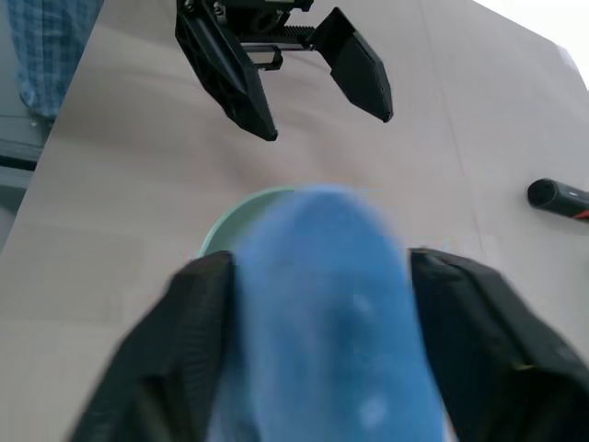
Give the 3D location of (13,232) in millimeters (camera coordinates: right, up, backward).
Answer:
(-163, -7, -212)

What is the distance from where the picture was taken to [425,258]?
0.094m

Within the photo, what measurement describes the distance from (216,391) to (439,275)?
53 millimetres

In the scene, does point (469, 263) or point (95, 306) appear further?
point (95, 306)

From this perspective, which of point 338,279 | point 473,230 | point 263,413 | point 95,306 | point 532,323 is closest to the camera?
point 532,323

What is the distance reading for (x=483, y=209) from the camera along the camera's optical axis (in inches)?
16.26

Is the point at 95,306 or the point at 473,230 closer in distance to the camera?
the point at 95,306

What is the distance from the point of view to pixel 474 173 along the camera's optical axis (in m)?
0.434

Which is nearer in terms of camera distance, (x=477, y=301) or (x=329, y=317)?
(x=477, y=301)

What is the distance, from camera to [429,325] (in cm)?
8.5

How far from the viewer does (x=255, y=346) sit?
3.66 inches

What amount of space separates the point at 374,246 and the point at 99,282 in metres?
0.172

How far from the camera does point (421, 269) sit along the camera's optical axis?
0.296ft

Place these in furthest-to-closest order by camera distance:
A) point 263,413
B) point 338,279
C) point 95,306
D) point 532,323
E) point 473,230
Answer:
point 473,230 → point 95,306 → point 338,279 → point 263,413 → point 532,323

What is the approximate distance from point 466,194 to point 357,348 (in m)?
0.350

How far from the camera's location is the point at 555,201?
43.2 cm

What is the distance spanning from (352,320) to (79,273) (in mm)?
176

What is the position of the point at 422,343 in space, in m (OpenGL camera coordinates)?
(0.034, -0.031, -0.091)

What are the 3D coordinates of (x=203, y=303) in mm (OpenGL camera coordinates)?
(-16, -16, -70)

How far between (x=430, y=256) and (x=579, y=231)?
1.727ft

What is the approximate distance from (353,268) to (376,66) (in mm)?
142

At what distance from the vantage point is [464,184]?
41.6cm

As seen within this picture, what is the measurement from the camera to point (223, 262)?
0.082 meters
